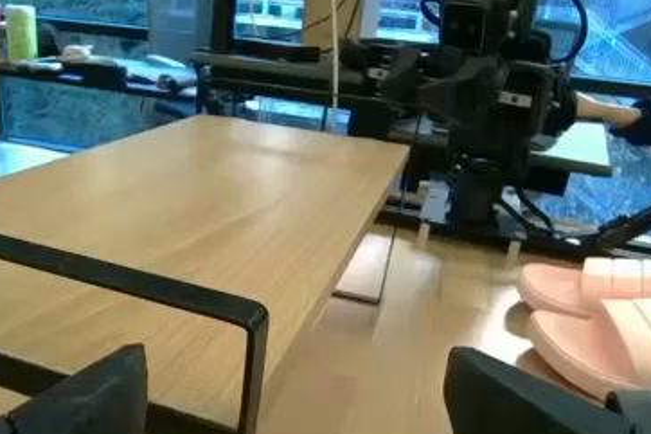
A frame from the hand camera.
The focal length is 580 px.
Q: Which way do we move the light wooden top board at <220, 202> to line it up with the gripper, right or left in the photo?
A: right
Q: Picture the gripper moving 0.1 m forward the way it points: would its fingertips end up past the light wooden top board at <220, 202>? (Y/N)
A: N
